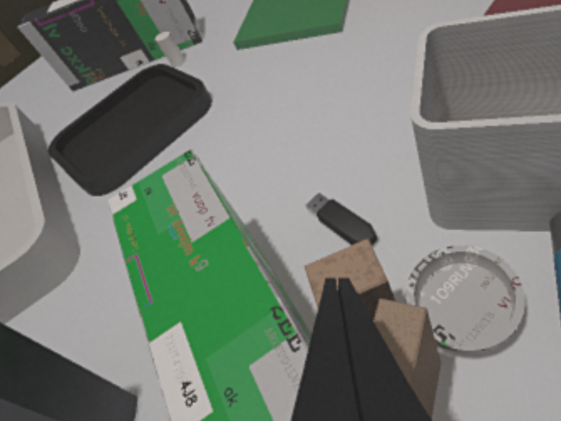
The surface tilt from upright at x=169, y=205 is 90°.
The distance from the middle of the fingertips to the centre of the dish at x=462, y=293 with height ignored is 0.051 m.
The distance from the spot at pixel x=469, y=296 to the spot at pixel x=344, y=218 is 0.077 m.
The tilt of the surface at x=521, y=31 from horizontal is 90°.
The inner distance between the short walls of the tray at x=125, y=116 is 0.116 m.
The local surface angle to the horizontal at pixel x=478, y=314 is 0°.
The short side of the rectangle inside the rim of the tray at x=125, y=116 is 0.089 m.
